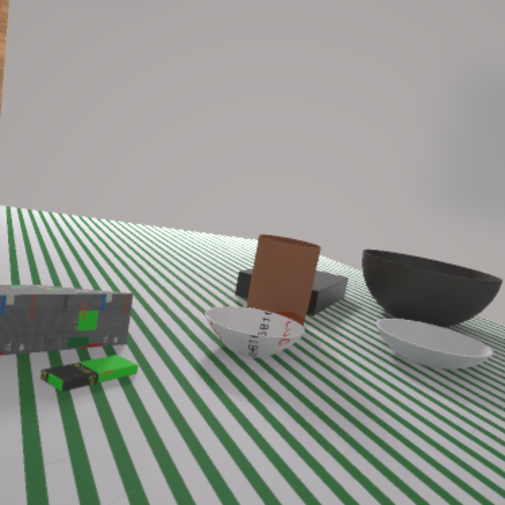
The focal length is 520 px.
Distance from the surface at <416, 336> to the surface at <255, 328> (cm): 21
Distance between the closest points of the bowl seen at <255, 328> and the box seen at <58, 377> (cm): 9
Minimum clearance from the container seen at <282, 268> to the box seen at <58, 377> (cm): 21
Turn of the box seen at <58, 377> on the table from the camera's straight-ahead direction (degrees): 36
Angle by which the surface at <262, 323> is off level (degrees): 49
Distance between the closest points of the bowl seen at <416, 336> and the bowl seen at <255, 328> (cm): 10
